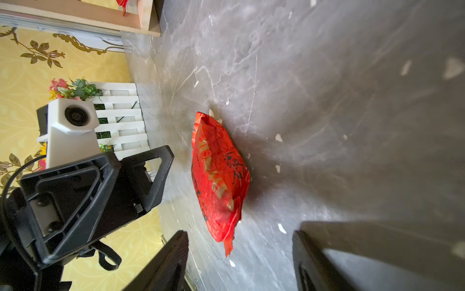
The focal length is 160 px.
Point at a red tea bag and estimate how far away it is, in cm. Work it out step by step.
Location: (220, 172)
Endpoints: (202, 113), (235, 226)
Span in pixels = sqrt((235 - 202)^2 + (226 - 113)^2) = 118 px
Physical span: about 8.7 cm
Distance = focal length * physical span / span in pixels = 160 * 8.7 / 118 = 11.8 cm
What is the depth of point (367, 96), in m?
0.063
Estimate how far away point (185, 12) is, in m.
0.169
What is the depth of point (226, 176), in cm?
10.9
